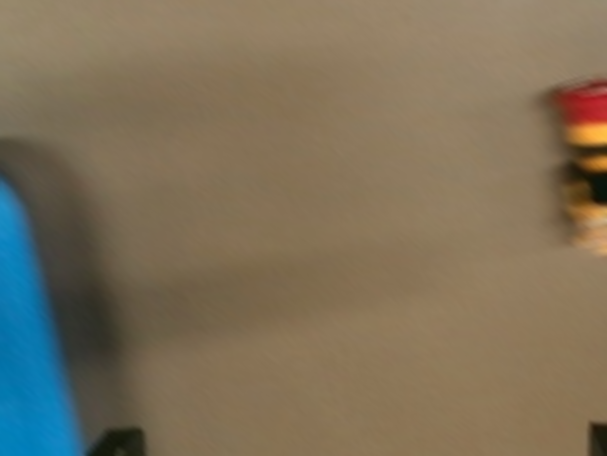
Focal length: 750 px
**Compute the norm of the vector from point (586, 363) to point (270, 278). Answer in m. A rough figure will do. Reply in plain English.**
About 0.17 metres, straight-line.

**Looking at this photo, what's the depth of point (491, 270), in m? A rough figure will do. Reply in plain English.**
Depth: 0.37 metres.

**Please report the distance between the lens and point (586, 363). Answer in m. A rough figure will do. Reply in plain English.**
Its depth is about 0.38 metres.

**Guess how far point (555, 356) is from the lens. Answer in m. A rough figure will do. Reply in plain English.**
It's 0.38 metres away.

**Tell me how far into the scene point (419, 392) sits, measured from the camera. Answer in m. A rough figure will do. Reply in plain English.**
0.39 metres from the camera.

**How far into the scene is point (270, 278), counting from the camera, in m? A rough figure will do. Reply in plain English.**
Approximately 0.37 metres.

